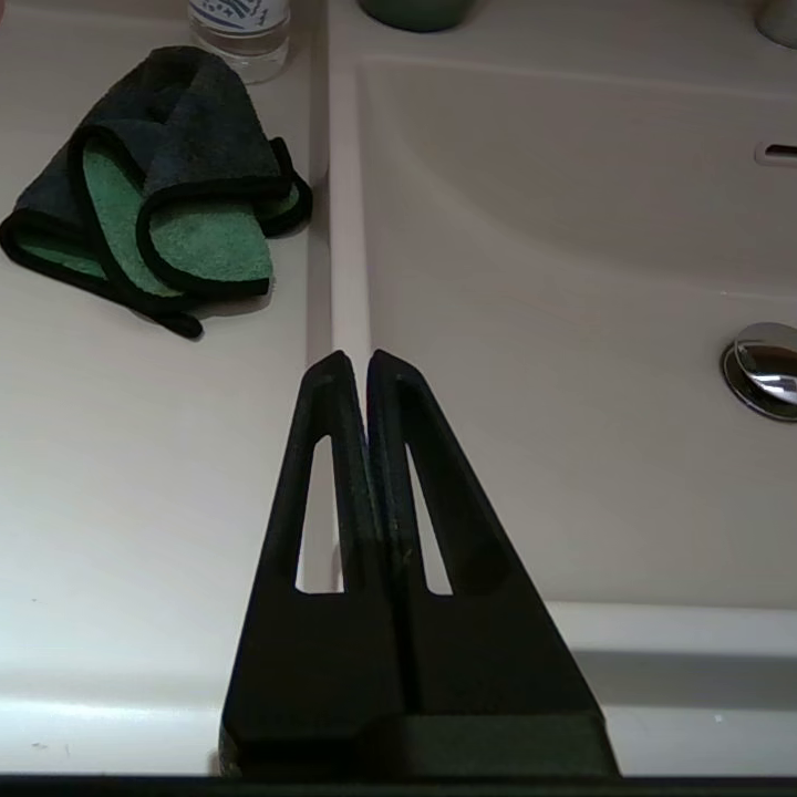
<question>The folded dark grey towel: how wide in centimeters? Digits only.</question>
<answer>13.0</answer>
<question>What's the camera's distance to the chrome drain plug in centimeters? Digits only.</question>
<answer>43.8</answer>
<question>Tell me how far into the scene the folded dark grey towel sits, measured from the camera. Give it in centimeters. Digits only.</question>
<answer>34.5</answer>
